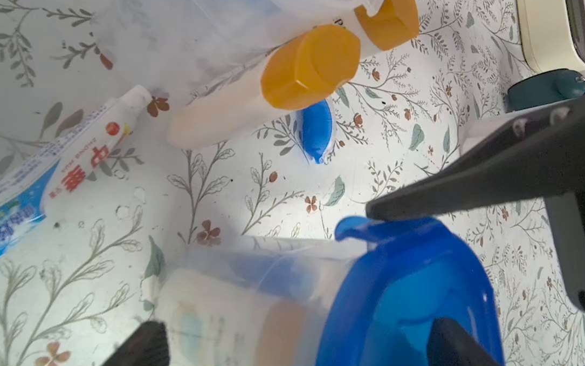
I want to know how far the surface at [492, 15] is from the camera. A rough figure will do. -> 0.48 m
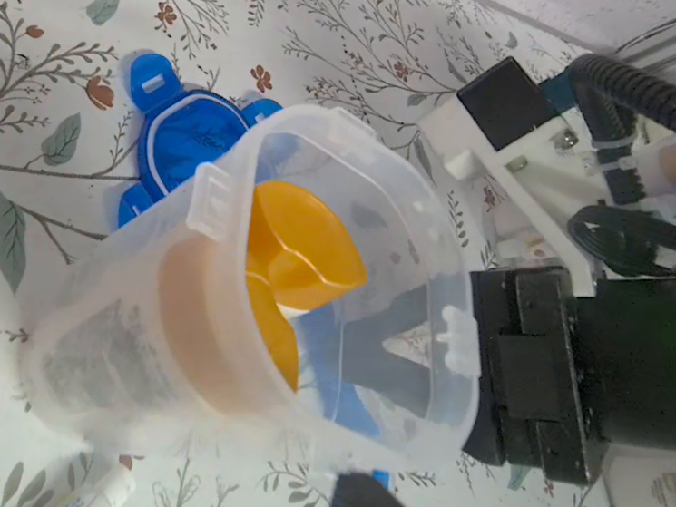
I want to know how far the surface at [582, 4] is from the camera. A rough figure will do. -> 0.74 m
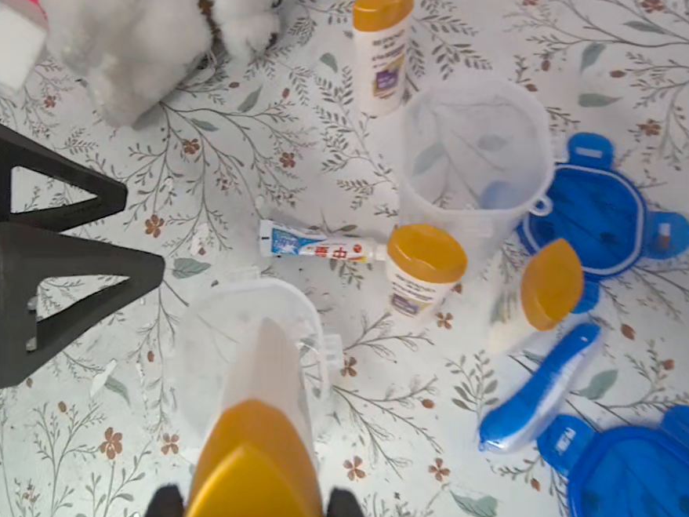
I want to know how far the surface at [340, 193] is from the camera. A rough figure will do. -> 0.44 m
